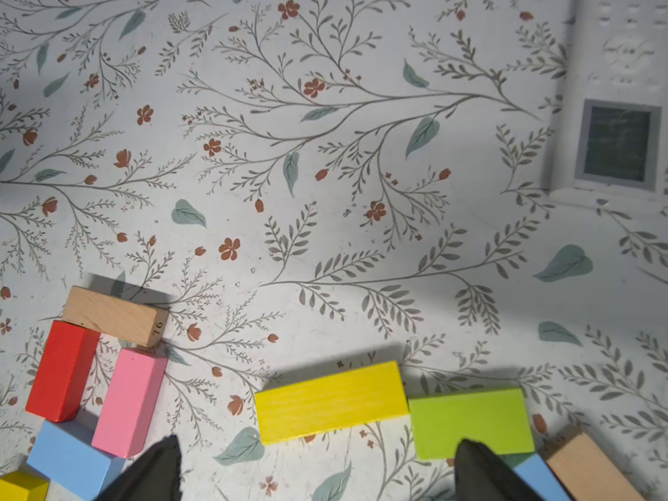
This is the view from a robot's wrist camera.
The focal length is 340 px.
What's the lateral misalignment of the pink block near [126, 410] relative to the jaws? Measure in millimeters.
Left: 129 mm.

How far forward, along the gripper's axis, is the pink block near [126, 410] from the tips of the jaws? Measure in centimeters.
About 9.6 cm.

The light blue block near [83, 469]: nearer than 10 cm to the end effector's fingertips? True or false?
False.

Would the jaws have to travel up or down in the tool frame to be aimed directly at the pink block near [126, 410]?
Down.

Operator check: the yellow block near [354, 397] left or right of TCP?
Right.

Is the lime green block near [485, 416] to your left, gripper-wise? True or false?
False.

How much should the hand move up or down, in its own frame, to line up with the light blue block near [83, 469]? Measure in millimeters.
Down: 120 mm.

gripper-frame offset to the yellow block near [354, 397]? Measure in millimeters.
Right: 18 mm / down: 64 mm / forward: 83 mm.

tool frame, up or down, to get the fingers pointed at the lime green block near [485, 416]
Down.

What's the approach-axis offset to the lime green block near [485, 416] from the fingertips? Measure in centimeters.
About 6.8 cm.

